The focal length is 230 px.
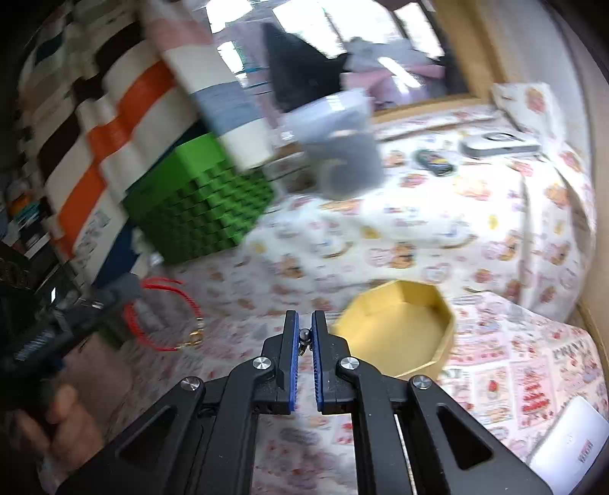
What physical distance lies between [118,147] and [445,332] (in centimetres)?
56.9

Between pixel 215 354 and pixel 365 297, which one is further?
pixel 215 354

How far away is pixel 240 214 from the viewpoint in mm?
266

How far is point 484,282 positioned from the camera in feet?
0.704

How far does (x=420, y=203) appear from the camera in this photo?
18.7 centimetres

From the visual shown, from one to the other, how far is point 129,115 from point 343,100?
360 mm

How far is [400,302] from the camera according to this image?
0.867ft

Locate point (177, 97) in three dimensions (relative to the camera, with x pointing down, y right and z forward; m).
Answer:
(-0.246, -0.197, 0.258)

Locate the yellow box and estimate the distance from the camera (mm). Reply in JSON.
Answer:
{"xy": [400, 335], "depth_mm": 228}

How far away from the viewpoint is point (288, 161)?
1.050 feet

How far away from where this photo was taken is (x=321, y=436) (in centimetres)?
17.0

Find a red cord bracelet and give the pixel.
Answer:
(164, 316)

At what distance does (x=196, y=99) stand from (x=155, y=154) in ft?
0.634

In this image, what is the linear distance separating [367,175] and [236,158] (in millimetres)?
149

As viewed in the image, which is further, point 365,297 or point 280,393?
point 365,297

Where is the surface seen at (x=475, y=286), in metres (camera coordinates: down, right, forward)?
(0.035, 0.204, 0.224)

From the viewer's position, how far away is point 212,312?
0.413 metres

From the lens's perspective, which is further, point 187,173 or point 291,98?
point 291,98

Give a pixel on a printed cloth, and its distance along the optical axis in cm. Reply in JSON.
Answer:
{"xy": [495, 343], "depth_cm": 16.6}

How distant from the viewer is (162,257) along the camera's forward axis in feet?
1.041
